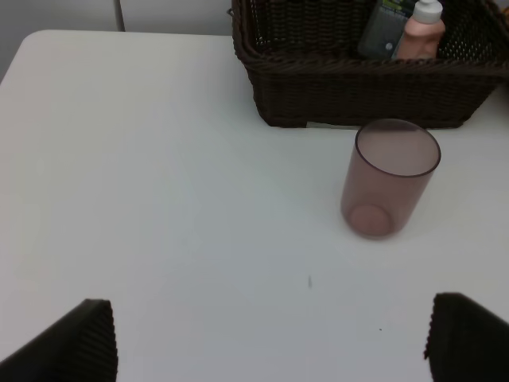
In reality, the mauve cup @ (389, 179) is 66mm wide.
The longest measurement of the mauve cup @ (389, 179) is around 108mm.
